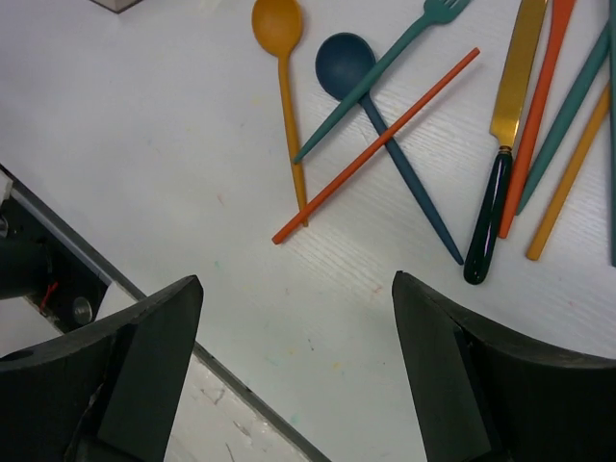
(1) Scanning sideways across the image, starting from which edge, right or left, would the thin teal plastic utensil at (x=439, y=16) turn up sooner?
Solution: right
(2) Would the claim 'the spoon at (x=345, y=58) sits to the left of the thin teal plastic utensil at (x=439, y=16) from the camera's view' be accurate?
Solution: yes
